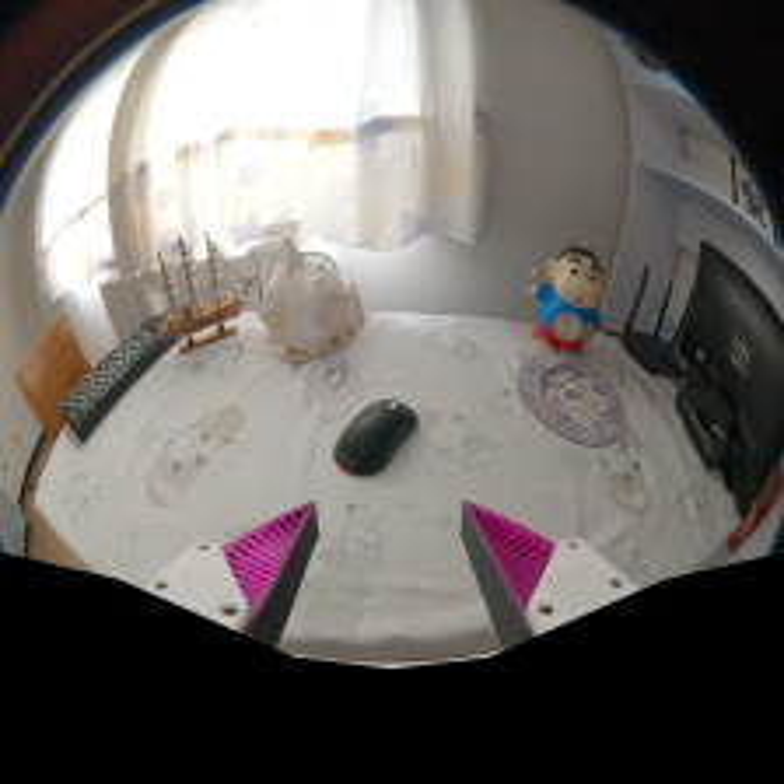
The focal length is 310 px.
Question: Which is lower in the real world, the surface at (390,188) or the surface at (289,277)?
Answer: The surface at (289,277).

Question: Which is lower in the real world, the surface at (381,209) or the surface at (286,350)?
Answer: The surface at (286,350).

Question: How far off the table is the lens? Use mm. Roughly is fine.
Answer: 313 millimetres.

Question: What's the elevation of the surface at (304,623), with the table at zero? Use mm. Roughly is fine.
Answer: 0 millimetres.

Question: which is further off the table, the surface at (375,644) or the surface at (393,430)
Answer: The surface at (393,430).

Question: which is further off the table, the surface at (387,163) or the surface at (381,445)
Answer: The surface at (387,163).

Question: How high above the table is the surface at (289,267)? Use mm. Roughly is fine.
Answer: 139 millimetres.

